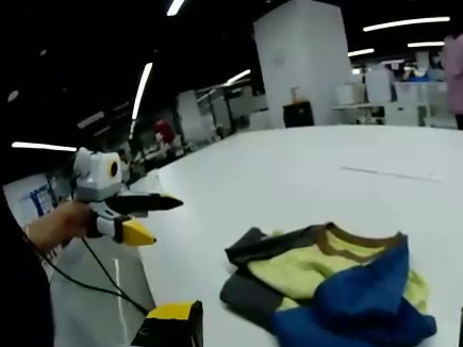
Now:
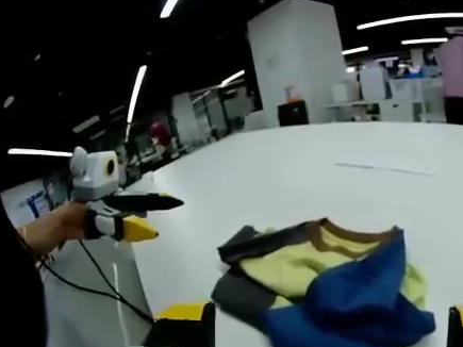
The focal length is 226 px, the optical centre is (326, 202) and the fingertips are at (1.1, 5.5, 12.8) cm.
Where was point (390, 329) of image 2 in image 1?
[393, 331]
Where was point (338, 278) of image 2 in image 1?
[344, 281]
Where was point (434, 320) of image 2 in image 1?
[435, 324]
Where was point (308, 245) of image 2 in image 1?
[314, 248]
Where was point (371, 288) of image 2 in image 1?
[376, 292]
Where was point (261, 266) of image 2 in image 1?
[268, 268]
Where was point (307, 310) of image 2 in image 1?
[313, 312]
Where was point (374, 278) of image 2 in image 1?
[378, 282]
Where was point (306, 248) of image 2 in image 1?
[312, 251]
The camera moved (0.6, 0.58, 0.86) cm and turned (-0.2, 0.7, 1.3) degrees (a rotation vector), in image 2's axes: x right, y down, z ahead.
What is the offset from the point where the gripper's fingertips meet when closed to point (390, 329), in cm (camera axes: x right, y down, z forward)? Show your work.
Match in image 1: (393, 331)
Lens distortion: too large to triangulate
Depth by eye ≈ 16.6 cm
Right of the camera ≈ 5.4 cm
Down from the camera ≈ 10.8 cm
Offset = (right, down, depth) - fingertips = (5.4, 10.8, 16.6) - (1.1, 5.5, 12.8) = (4.3, 5.3, 3.8) cm
Between the fingers? no
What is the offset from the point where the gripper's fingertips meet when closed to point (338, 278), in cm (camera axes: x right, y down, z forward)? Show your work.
Match in image 1: (344, 281)
Lens distortion: small
With the camera's turn undone = (344, 281) rotated by (0.2, -0.7, -1.3) degrees = (343, 280)
Shift in x = 343 - 338 = 5 px, too small to triangulate
Depth by eye ≈ 20.4 cm
Right of the camera ≈ 1.1 cm
Down from the camera ≈ 7.1 cm
Offset = (right, down, depth) - fingertips = (1.1, 7.1, 20.4) - (1.1, 5.5, 12.8) = (0.0, 1.6, 7.6) cm
Between the fingers? no
